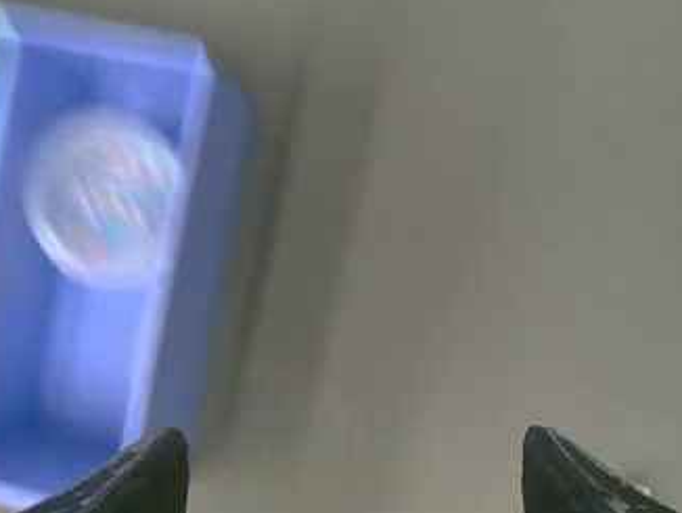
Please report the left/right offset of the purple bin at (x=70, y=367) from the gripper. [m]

Maybe 0.130 m left.

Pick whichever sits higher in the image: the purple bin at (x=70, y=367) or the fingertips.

In the image, the purple bin at (x=70, y=367) appears higher than the fingertips.

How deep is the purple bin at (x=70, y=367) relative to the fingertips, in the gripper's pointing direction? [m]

It's 0.141 m.

